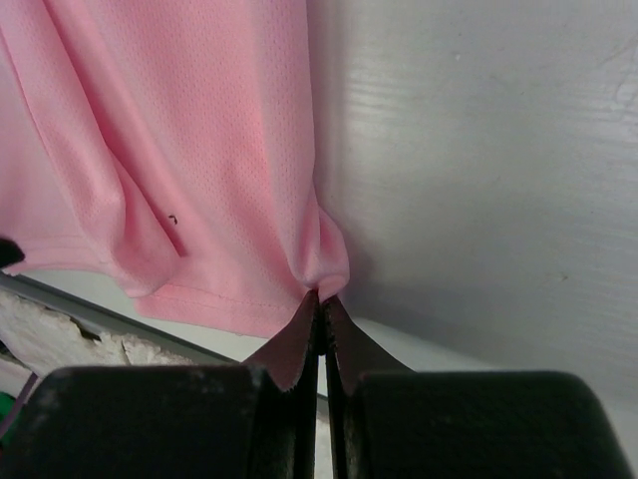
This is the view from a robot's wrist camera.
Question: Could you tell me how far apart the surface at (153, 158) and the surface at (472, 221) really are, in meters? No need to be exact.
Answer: approx 0.11 meters

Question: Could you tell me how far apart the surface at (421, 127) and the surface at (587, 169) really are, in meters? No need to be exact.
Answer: approx 0.04 meters

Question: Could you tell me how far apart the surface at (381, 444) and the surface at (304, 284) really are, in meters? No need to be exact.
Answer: approx 0.10 meters

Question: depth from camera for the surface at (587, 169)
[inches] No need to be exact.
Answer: Looks like 4 inches.

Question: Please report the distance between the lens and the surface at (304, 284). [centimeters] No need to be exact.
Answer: Somewhere near 13 centimeters.

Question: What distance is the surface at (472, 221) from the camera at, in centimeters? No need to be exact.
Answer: Around 11 centimeters.

